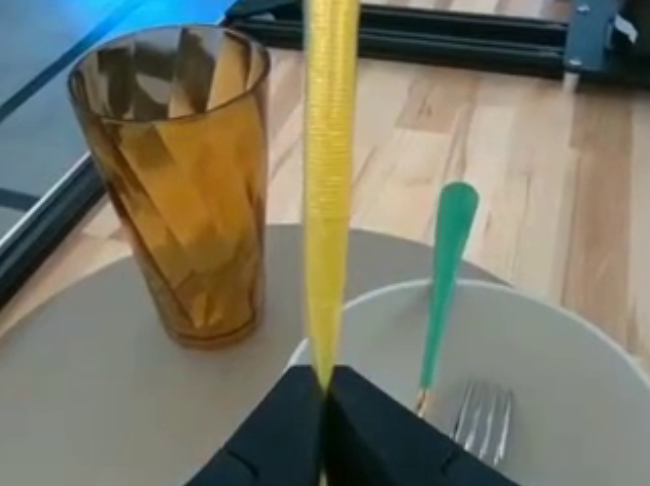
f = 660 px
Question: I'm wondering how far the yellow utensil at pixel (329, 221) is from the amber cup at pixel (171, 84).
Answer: 24 cm

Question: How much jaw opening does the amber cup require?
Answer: 7 cm

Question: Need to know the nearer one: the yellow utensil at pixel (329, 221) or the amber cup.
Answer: the yellow utensil

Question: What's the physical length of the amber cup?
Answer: 16 cm

